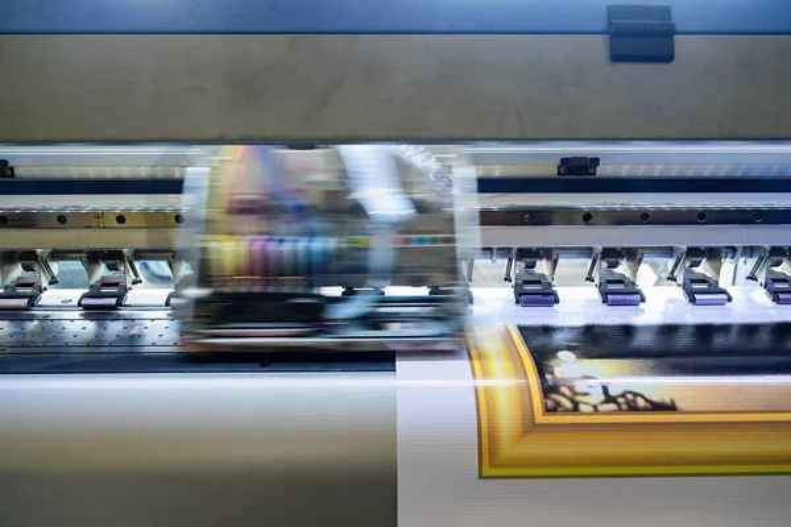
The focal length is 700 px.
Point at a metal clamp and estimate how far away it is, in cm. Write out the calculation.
Location: (111, 282)
Edge pixels: (92, 308), (124, 250)
Size in pixels = √((124 − 92)² + (308 − 250)²) = 66 px
Real size ≈ 6.9 cm
Depth = focal length × real size / size in pixels = 700 × 6.9 / 66 = 73.2 cm
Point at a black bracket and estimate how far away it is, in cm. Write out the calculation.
Location: (704, 290)
Edge pixels: (684, 281), (732, 301)
Size in pixels = √((732 − 684)² + (301 − 281)²) = 52 px
Real size ≈ 5.3 cm
Depth = focal length × real size / size in pixels = 700 × 5.3 / 52 = 71.3 cm
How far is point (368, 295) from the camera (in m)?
0.63
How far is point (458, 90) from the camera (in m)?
0.60
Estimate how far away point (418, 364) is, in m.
0.59
